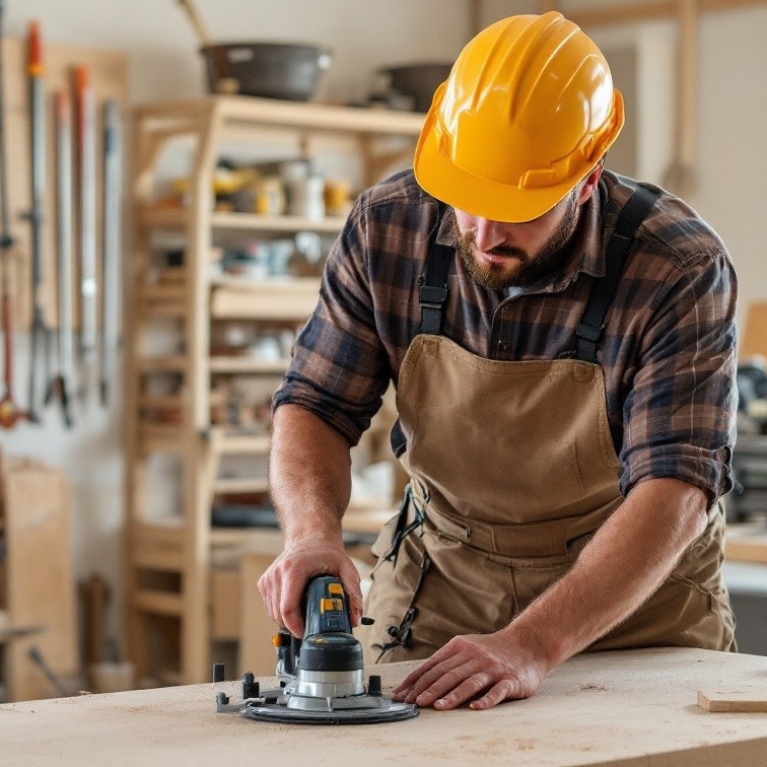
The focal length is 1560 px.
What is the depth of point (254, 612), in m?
4.598
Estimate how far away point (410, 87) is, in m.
6.027
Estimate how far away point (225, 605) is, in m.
5.434
